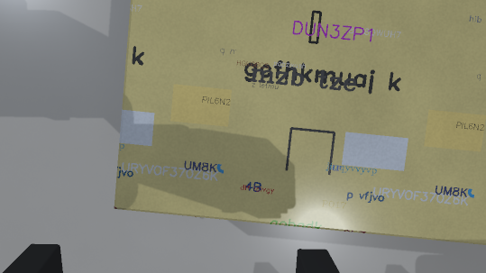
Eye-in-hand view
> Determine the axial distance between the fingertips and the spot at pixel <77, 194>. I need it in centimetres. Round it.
Estimated 11 cm.
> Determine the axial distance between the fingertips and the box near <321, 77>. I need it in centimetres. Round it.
Estimated 4 cm.
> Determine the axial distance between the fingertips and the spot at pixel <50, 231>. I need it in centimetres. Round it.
Estimated 10 cm.
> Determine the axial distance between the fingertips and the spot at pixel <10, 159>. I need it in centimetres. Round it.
Estimated 11 cm.
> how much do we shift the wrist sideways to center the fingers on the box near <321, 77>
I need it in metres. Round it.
Probably 0.04 m right.
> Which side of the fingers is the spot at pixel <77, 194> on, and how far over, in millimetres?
About 68 mm left, I think.
